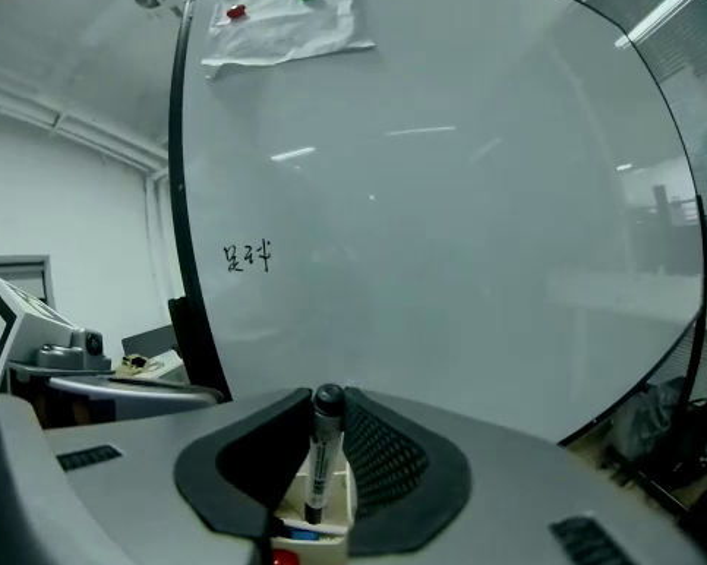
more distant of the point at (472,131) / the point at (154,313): The point at (154,313)
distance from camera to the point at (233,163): 0.184 meters
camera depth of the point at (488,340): 0.200 meters
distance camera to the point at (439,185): 0.189 meters
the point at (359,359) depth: 0.200 meters
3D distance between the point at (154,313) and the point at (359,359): 2.541 meters
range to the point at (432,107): 0.182 meters
